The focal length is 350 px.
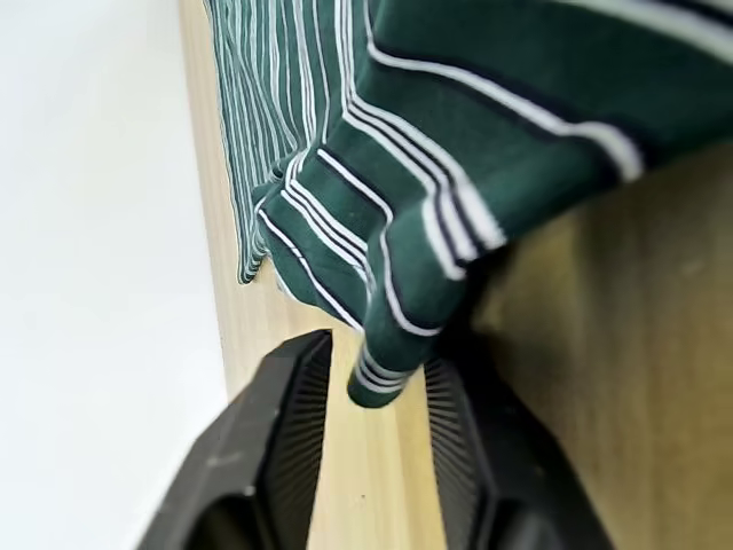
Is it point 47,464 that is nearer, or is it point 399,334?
point 399,334

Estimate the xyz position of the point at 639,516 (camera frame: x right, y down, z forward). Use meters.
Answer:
(0.053, 0.044, 0.069)

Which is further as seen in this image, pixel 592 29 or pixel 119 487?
pixel 119 487

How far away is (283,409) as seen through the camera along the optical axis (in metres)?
0.063

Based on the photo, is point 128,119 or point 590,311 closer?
point 590,311

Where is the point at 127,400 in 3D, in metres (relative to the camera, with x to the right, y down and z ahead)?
(-0.422, 0.178, 0.600)

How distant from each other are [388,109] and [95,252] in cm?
68.8

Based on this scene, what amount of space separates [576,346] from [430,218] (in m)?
0.042

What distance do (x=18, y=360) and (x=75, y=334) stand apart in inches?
3.13

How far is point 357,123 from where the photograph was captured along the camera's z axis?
95 millimetres

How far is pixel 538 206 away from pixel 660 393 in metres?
0.041

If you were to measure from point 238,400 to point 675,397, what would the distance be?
0.261ft

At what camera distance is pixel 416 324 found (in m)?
0.074

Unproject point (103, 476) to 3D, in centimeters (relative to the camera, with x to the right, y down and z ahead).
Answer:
(-45.1, 30.0, 58.0)

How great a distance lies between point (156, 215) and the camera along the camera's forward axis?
0.624 m

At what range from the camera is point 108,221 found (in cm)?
59.5

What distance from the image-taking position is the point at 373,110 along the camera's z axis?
8.7cm

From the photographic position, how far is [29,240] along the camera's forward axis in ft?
1.777

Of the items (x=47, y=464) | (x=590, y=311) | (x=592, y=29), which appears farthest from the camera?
(x=47, y=464)

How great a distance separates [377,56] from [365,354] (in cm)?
6.7

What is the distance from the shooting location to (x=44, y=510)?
0.537 metres

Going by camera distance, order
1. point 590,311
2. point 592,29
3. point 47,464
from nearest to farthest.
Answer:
point 592,29, point 590,311, point 47,464

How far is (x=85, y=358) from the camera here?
0.574 m
